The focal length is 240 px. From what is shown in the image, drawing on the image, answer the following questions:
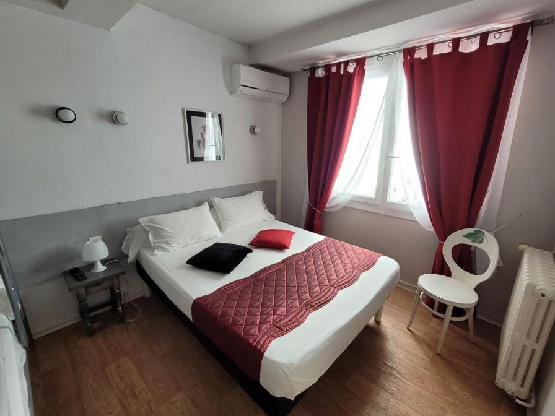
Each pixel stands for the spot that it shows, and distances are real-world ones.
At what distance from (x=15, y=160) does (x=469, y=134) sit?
3346mm

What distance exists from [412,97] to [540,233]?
147cm

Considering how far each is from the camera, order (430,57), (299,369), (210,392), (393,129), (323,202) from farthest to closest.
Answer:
(323,202) → (393,129) → (430,57) → (210,392) → (299,369)

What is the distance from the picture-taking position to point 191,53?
2.38 metres

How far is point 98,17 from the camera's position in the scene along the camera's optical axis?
5.70 ft

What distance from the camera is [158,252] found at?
2123 mm

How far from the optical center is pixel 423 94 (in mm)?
1972

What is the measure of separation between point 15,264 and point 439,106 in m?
3.48

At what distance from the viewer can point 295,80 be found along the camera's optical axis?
9.93 feet

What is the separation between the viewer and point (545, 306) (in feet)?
3.77

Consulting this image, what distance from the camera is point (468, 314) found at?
5.52 ft

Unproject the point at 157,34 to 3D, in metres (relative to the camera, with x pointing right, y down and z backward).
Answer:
(-1.05, -1.54, -2.16)

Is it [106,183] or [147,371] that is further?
[106,183]

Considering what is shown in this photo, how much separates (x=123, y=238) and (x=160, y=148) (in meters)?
0.90

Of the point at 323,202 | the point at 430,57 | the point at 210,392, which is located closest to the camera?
the point at 210,392

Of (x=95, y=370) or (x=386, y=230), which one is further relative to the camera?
(x=386, y=230)

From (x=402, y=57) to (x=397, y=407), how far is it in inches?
107

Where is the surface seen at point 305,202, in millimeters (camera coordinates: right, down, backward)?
(398, -75, -3167)

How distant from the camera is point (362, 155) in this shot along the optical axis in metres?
2.53

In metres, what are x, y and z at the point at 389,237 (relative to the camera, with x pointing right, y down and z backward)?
(1.25, 0.32, -2.52)

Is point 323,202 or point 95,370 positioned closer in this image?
point 95,370

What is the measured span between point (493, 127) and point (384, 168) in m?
0.92

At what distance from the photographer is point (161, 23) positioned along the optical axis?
2.17m
